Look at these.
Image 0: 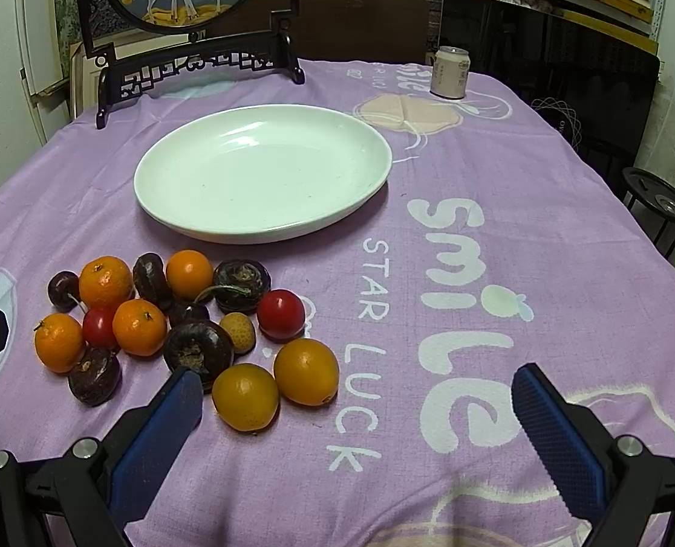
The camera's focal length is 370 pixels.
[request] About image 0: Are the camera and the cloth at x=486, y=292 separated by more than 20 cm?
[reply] yes
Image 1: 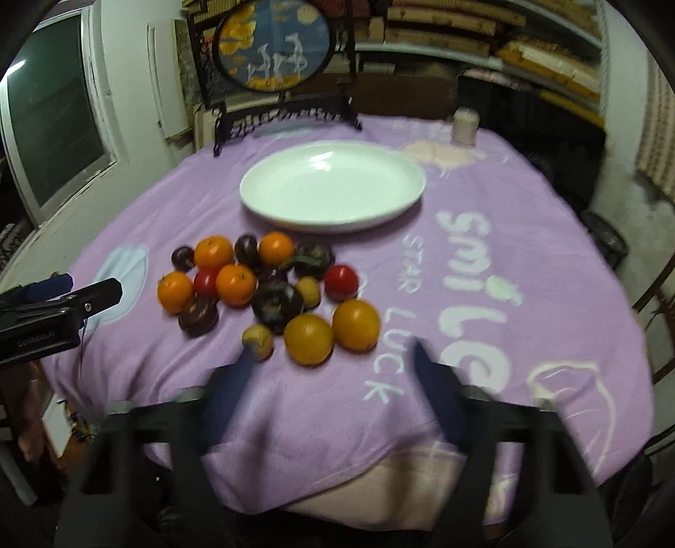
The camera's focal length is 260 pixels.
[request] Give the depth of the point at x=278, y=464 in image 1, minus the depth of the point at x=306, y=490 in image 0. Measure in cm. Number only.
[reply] -3.6
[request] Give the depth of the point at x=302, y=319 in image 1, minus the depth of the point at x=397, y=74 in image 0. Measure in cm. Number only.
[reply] -49.7
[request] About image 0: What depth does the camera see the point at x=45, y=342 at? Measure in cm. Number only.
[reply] 18.7
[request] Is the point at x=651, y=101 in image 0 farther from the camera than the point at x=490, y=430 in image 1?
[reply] yes
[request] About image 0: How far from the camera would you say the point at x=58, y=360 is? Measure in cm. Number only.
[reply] 18.9
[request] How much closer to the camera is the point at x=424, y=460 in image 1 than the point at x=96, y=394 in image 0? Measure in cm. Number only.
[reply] 5.7
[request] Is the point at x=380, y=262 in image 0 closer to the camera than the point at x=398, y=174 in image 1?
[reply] yes
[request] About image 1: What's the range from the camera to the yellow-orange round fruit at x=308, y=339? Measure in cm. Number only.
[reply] 17.2
